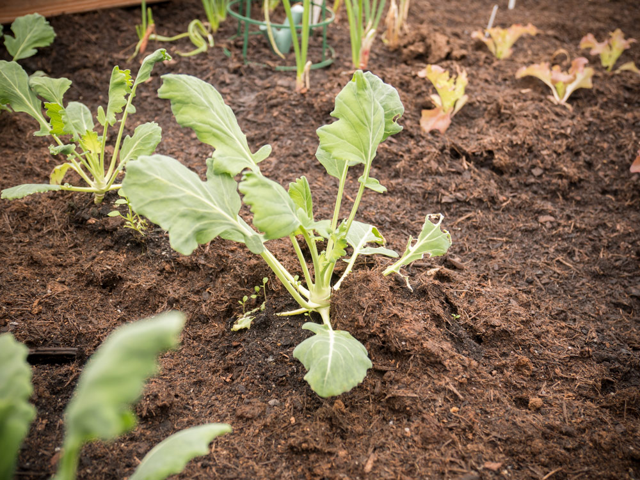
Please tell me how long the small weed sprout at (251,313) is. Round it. 5 centimetres
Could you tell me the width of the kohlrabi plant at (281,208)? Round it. 27 centimetres
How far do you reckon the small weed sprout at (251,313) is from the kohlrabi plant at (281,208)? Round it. 16 centimetres
